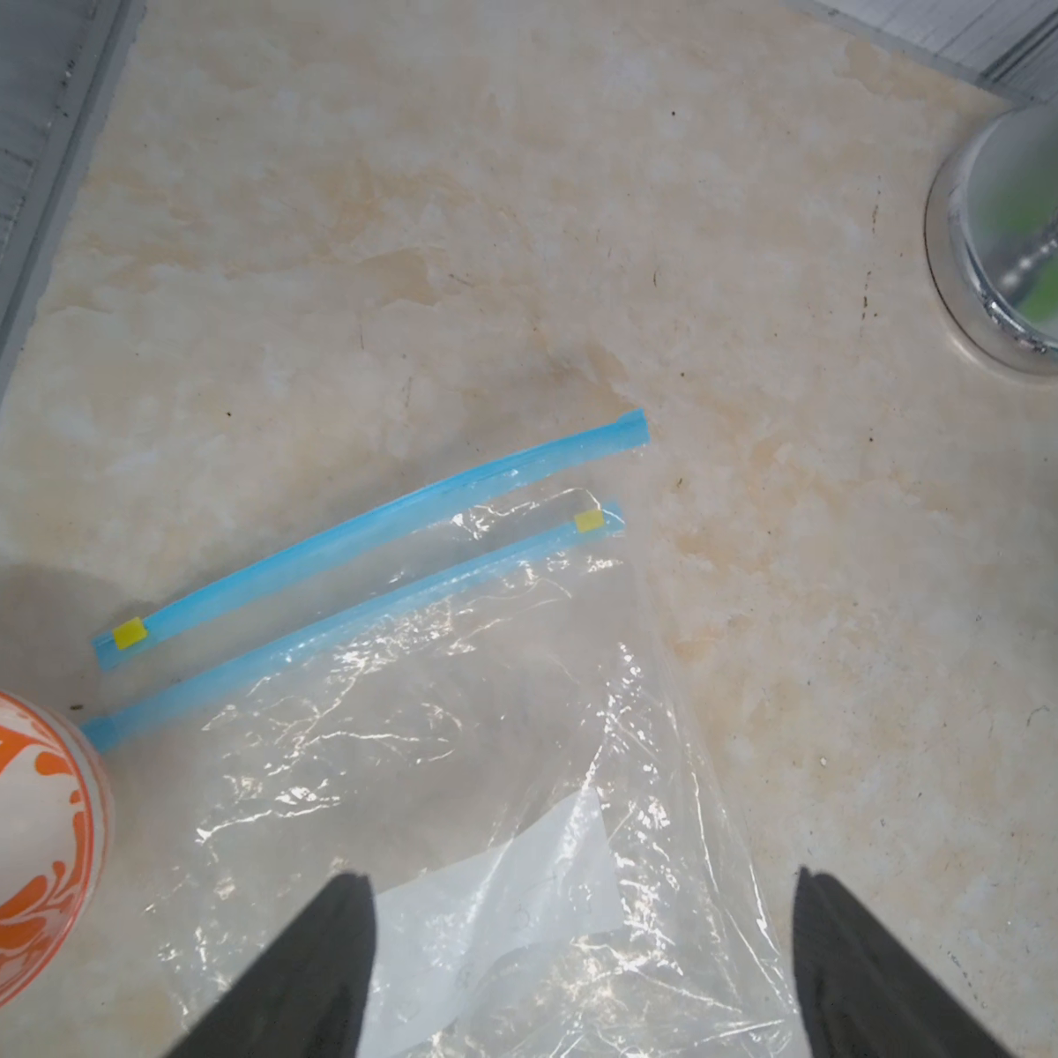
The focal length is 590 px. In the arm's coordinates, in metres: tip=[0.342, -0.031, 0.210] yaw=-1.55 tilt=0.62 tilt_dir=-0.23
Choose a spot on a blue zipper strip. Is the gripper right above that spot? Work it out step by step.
Blue zipper strip: pixel (436, 501)
Where the gripper would land: (492, 722)
Offset right in the picture ≈ -0.027 m
Offset up in the picture ≈ 0.097 m
Picture right, in the arm's axes = (cos(yaw), sin(yaw)) = (cos(-1.55), sin(-1.55)) = (0.021, -1.000)
Picture up, in the arm's axes = (-sin(yaw), cos(yaw)) = (1.000, 0.021)
Move = offset right * picture right + offset up * picture up = -0.027 * (0.021, -1.000) + 0.097 * (1.000, 0.021) = (0.096, 0.029) m
Goal = tip + move = (0.342, -0.031) + (0.096, 0.029) = (0.438, -0.002) m
Distance to move = sqrt(0.096^2 + 0.029^2) = 0.100 m
Lined up (within 0.02 m)? 0.100 >= 0.02, so no
